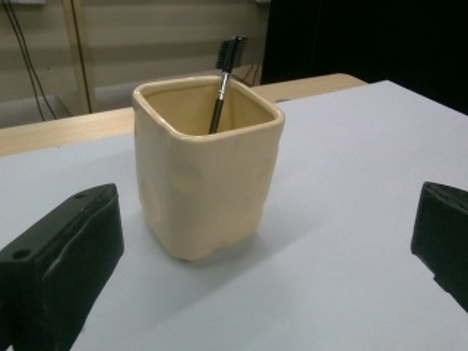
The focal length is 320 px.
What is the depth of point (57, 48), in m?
1.20
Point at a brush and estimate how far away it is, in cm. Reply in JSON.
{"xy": [230, 53], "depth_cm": 23.4}
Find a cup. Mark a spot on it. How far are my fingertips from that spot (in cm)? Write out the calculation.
Where the fingertips would meet: pixel (261, 196), depth ≈ 11.4 cm
Cup: pixel (205, 171), depth ≈ 18.0 cm
Forward = object depth − fingertip depth = 18.0 − 11.4 = 6.6 cm
Right of the fingertips ≈ -2.6 cm
Down from the fingertips ≈ -1.0 cm
Straight-line distance = √(forward² + right² + down²) = √(6.6² + (-2.6)² + (-1.0)²) = 7.2 cm
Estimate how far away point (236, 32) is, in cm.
167.9
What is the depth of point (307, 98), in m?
0.51
